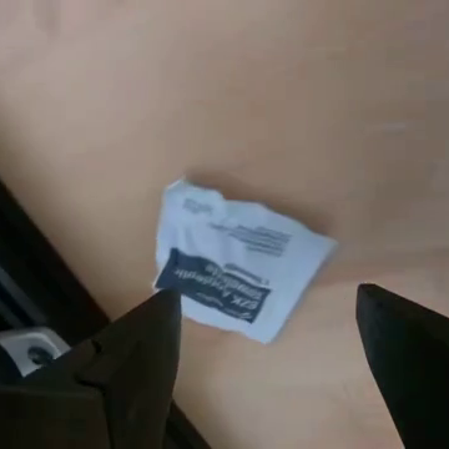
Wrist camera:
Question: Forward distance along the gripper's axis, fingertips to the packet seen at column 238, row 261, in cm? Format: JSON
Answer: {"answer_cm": 2.0}

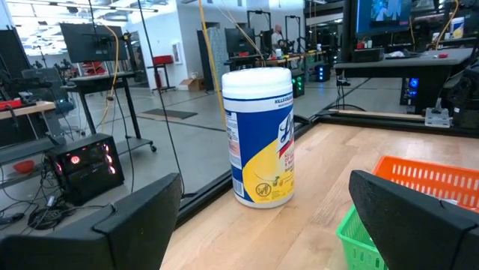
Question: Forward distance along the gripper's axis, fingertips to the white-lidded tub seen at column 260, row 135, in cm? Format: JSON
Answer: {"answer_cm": 21.3}

